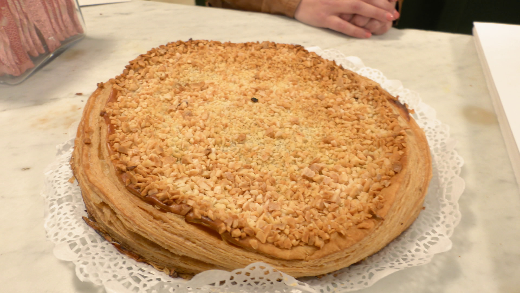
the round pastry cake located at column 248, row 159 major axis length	11.2 inches
